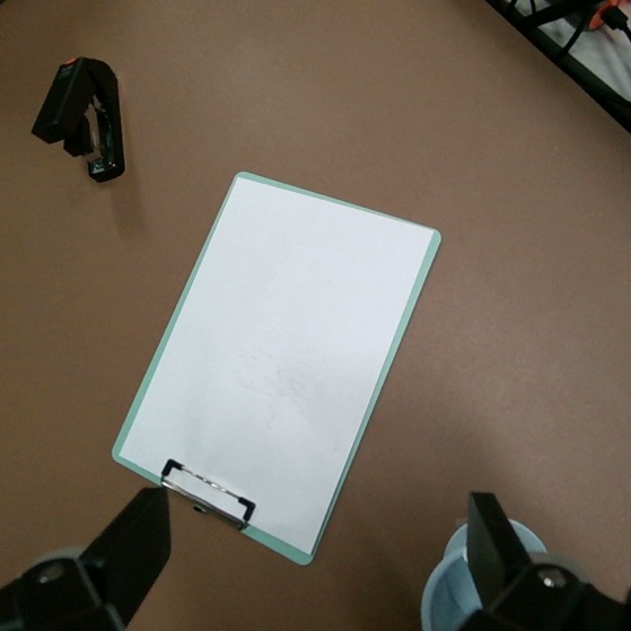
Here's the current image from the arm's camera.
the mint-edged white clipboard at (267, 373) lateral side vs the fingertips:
left
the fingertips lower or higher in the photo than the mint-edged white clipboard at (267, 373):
lower
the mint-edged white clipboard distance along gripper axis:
11.8 inches
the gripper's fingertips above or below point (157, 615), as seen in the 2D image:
above
